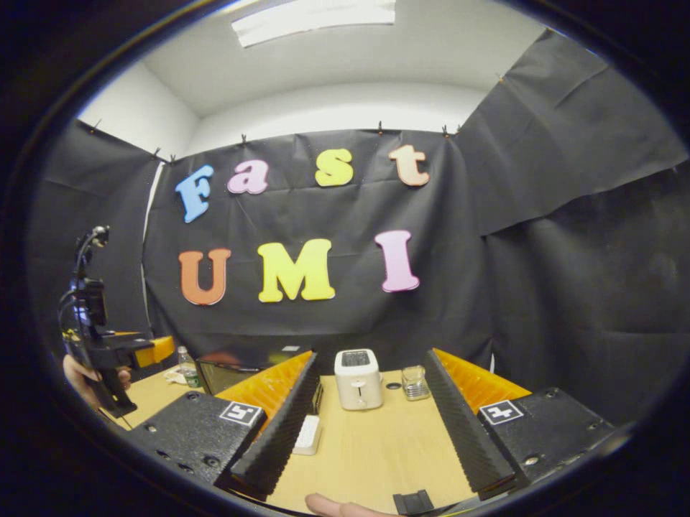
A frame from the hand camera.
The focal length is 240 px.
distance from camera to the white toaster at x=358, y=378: 54.9 centimeters
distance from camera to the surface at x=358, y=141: 114.5 centimeters
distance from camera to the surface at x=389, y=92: 133.4 centimeters
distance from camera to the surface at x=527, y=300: 65.9 centimeters
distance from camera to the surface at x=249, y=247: 104.9 centimeters
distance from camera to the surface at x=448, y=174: 104.7 centimeters
